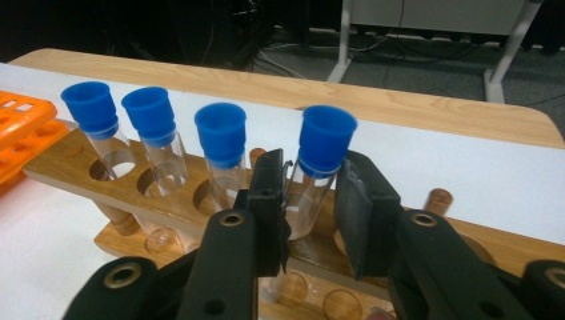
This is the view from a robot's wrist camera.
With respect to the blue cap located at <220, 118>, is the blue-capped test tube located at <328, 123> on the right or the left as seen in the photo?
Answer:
right
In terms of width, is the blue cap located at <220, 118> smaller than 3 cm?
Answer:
yes
